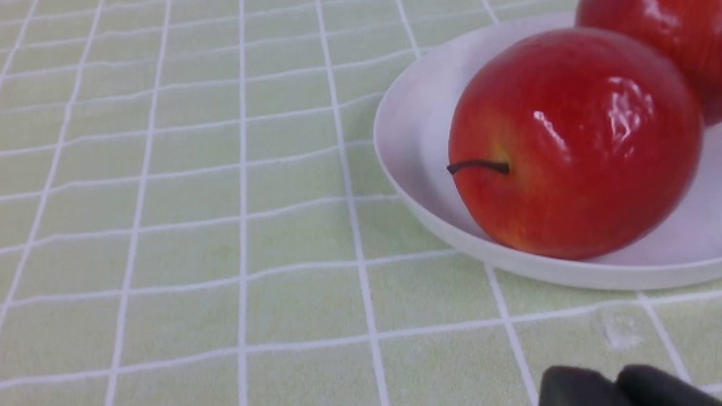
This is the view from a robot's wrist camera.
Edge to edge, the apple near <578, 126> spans 8cm.
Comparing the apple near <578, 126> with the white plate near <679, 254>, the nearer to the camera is the apple.
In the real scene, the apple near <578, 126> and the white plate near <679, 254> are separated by 8cm, point to point.
